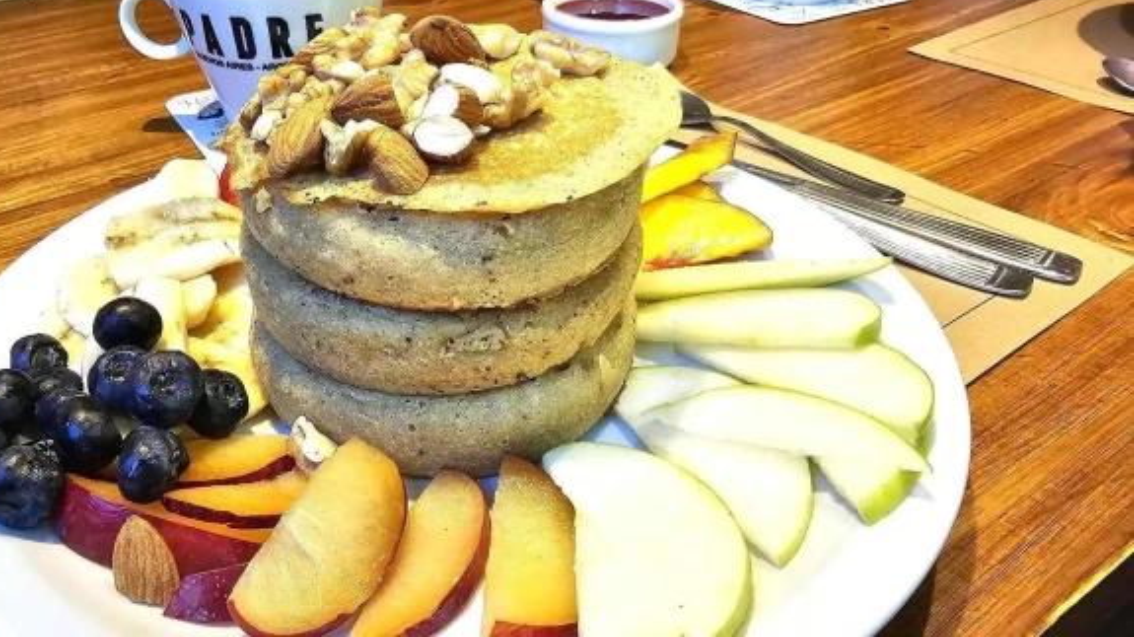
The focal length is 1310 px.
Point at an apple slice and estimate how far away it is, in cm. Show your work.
Location: (789, 424)
Endpoints: (647, 413), (925, 460)
Apparent span = sqrt((925 - 647)^2 + (460 - 413)^2) = 282 px
Physical span: about 7.2 cm
Distance = focal length * physical span / apparent span = 1310 * 7.2 / 282 = 33.4 cm
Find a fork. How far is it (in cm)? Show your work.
Location: (787, 152)
Endpoints: (683, 103), (902, 202)
Apparent span = sqrt((902 - 683)^2 + (202 - 103)^2) = 240 px
Physical span: about 8.9 cm
Distance = focal length * physical span / apparent span = 1310 * 8.9 / 240 = 48.6 cm
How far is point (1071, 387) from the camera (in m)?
0.370
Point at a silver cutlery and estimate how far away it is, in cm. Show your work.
Location: (931, 229)
Endpoints: (734, 162), (1077, 273)
Apparent span = sqrt((1077 - 734)^2 + (273 - 162)^2) = 361 px
Physical span: about 11.7 cm
Distance = focal length * physical span / apparent span = 1310 * 11.7 / 361 = 42.5 cm
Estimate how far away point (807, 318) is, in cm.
36.7
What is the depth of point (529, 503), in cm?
32.2
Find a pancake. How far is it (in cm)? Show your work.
Location: (511, 158)
Endpoints: (239, 194), (681, 119)
Apparent span = sqrt((681 - 239)^2 + (194 - 119)^2) = 448 px
Physical span: about 11.4 cm
Distance = focal length * physical span / apparent span = 1310 * 11.4 / 448 = 33.3 cm
